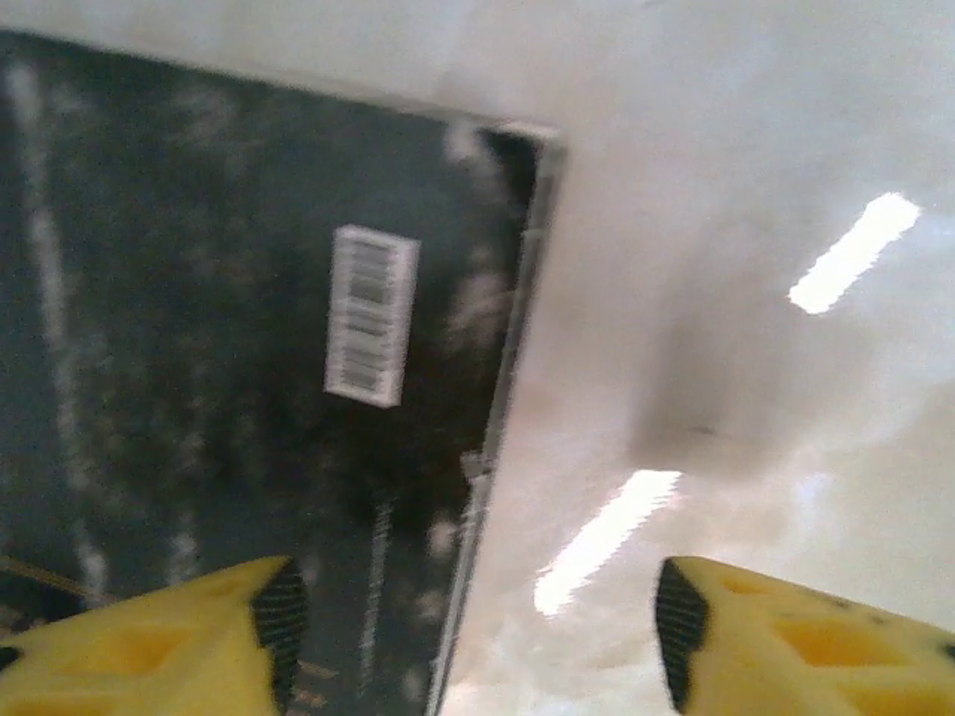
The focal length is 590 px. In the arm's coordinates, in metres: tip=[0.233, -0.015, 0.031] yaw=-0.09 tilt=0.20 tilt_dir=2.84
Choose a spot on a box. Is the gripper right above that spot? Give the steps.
Box: pixel (266, 279)
Spot straight below the gripper: (505, 494)
Gap right in the picture ≈ -0.033 m
Gap up in the picture ≈ 0.047 m
Picture right, in the arm's axes = (cos(yaw), sin(yaw)) = (cos(-0.09), sin(-0.09)) = (0.996, -0.090)
Picture up, in the arm's axes = (-sin(yaw), cos(yaw)) = (0.090, 0.996)
Move = gap right × picture right + gap up × picture up = -0.033 × (0.996, -0.090) + 0.047 × (0.090, 0.996) = (-0.029, 0.050) m
Goal = tip + move = (0.233, -0.015) + (-0.029, 0.050) = (0.204, 0.035) m
Length of the move = √((-0.029)² + 0.050²) = 0.058 m
Lined up (within 0.02 m)? 0.058 ≥ 0.02, so no
